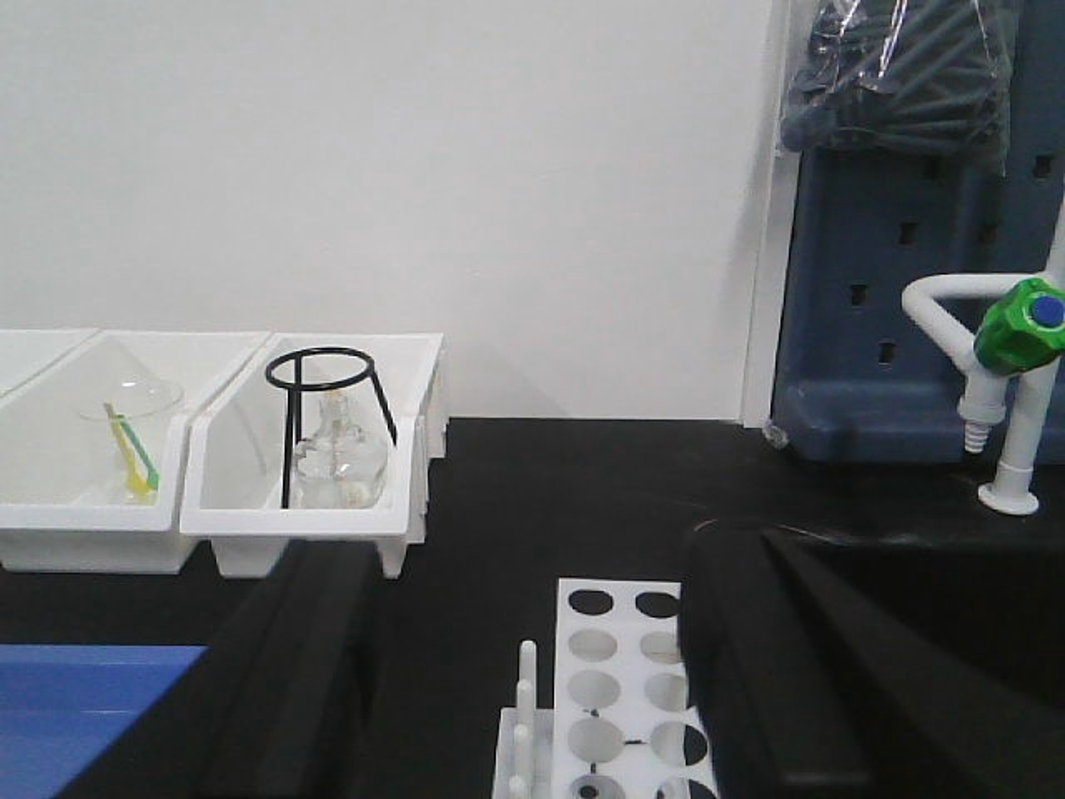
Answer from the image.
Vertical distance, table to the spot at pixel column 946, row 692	317 millimetres
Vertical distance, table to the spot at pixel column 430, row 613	0 millimetres
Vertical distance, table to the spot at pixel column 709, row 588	310 millimetres
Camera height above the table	373 millimetres
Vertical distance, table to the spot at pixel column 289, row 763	315 millimetres
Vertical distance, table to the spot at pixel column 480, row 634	0 millimetres
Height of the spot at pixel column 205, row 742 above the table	315 millimetres
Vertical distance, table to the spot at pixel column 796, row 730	312 millimetres
